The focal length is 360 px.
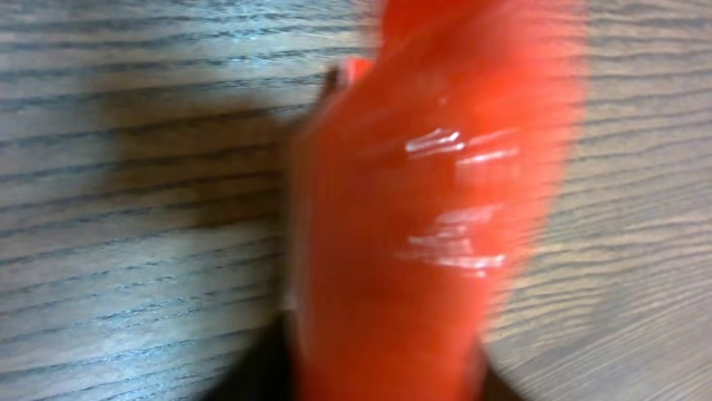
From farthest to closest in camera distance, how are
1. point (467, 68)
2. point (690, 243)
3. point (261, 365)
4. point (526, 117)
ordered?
point (690, 243) → point (526, 117) → point (467, 68) → point (261, 365)

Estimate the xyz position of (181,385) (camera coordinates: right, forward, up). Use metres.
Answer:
(-0.061, 0.124, -0.064)

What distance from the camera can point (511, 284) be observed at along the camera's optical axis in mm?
187

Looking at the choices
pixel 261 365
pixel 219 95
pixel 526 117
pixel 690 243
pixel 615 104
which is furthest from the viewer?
pixel 690 243

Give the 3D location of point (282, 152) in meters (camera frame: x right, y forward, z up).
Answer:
(-0.025, 0.118, 0.016)

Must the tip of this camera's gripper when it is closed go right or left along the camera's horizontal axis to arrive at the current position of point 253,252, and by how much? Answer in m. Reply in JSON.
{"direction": "left", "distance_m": 0.035}

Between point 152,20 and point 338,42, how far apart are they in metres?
0.053

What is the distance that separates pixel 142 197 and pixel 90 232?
17mm

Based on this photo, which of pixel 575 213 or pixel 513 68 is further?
pixel 575 213

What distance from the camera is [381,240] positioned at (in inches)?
4.32

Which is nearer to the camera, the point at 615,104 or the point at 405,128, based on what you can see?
the point at 405,128

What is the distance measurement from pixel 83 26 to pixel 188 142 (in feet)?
0.119

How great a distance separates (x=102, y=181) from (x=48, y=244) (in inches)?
0.87

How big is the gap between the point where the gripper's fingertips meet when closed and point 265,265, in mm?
45

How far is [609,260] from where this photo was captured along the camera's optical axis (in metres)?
0.222

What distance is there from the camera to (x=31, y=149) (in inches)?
3.58

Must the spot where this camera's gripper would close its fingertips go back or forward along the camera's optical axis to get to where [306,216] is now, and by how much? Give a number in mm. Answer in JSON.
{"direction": "forward", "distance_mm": 24}

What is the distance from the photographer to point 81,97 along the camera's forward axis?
9.3 centimetres

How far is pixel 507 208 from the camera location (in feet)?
0.545

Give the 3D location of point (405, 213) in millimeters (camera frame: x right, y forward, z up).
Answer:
(15, 115, -4)

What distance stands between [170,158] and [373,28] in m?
0.077

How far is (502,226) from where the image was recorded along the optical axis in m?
0.168

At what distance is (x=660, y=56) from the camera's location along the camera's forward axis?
19.2 cm

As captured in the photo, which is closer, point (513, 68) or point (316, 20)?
point (316, 20)

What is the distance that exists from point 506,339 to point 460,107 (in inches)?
5.41

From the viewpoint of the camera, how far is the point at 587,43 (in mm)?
166

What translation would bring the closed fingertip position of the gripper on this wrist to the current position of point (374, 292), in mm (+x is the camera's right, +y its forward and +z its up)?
(6, 9, 7)
